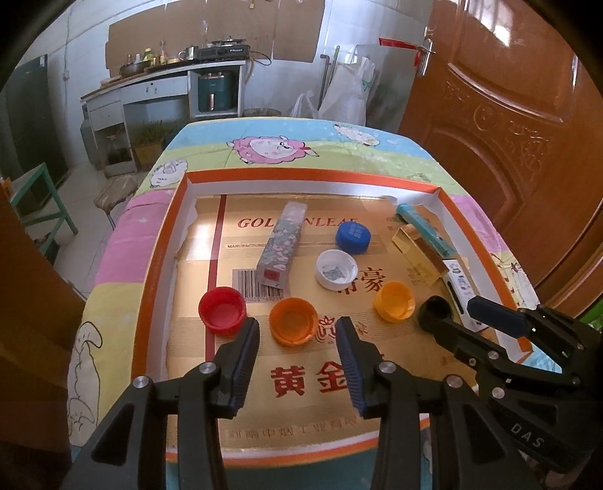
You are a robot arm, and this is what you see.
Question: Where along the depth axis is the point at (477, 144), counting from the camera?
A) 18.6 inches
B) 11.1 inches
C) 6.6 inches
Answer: A)

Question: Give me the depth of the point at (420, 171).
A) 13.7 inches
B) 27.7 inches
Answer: A)

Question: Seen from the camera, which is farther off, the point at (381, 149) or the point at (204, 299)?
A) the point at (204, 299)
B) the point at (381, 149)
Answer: B)

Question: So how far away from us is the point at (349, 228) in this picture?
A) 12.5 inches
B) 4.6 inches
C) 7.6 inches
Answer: C)

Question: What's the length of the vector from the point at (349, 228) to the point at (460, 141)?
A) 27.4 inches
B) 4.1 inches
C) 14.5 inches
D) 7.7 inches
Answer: A)

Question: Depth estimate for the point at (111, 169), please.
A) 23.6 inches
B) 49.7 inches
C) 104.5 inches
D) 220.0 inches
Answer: B)

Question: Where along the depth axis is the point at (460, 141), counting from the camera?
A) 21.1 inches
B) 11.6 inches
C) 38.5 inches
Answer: A)

